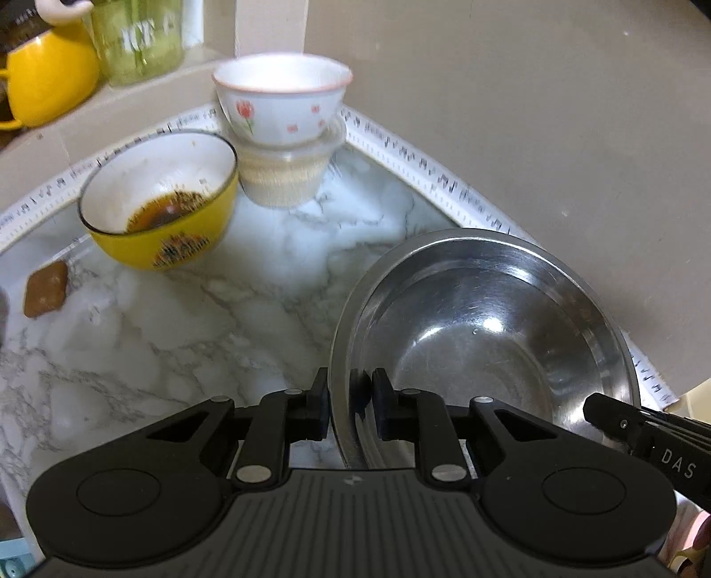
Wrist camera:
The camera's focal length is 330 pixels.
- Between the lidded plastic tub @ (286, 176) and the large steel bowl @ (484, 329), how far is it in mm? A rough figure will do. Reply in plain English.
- Roughly 203 mm.
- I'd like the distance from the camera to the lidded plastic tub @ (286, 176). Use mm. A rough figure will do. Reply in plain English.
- Estimated at 275 mm.
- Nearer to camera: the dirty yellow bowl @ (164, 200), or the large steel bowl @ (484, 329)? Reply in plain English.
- The large steel bowl is nearer the lens.
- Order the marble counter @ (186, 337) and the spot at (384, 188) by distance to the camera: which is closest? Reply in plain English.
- The marble counter @ (186, 337) is nearer.
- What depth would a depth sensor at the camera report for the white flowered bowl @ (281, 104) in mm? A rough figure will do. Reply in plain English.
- That's 203 mm.
